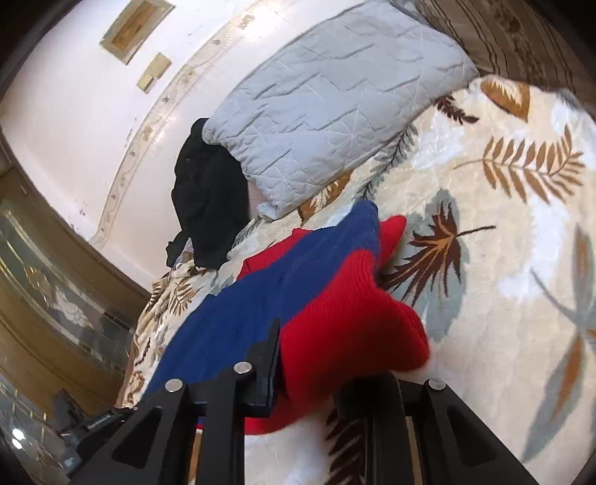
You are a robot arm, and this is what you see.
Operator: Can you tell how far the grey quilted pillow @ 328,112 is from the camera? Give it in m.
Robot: The grey quilted pillow @ 328,112 lies at roughly 0.332 metres from the camera.
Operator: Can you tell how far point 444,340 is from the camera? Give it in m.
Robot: Point 444,340 lies at roughly 0.136 metres from the camera.
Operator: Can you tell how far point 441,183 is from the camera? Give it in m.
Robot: Point 441,183 lies at roughly 0.217 metres from the camera.
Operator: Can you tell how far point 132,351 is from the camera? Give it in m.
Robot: Point 132,351 lies at roughly 0.679 metres from the camera.
